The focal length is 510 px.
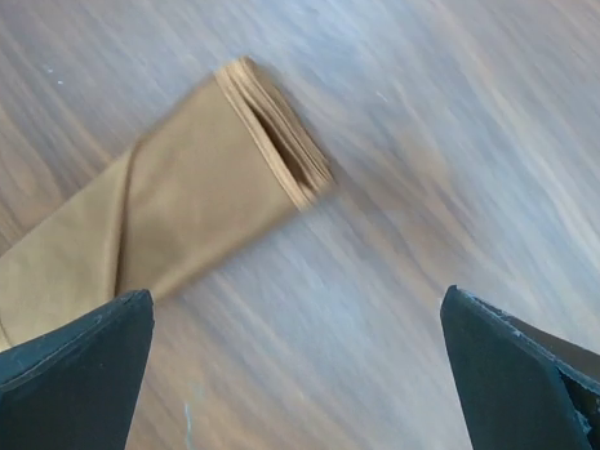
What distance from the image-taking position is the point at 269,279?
0.990 feet

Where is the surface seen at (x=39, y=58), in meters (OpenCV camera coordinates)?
(-0.165, -0.105, 0.322)

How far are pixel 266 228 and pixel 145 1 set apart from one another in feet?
0.502

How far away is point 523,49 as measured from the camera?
10.09 inches

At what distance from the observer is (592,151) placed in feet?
0.833

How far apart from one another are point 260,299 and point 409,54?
0.161 m

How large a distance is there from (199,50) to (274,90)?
2.26 inches

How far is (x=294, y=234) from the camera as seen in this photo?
0.295 meters

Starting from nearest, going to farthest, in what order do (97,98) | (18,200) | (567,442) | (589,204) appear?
(567,442) → (589,204) → (97,98) → (18,200)

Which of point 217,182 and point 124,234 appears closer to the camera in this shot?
point 217,182

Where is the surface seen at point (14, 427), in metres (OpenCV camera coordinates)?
(-0.044, 0.032, 0.077)

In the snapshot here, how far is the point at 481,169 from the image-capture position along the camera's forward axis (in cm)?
26.7

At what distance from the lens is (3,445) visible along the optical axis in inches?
2.94

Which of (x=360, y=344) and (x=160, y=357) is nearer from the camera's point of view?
(x=360, y=344)

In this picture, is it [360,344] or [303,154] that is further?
[360,344]

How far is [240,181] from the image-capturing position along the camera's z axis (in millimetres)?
279

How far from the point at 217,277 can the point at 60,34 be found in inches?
7.11

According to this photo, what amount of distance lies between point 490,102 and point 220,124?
14.3 centimetres

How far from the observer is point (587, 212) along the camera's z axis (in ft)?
0.844

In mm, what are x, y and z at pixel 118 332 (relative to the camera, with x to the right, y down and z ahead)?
(-44, 26, 121)

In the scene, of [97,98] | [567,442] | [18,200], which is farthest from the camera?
[18,200]

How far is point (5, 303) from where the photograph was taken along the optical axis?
0.313 meters

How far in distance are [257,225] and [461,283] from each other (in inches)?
4.56
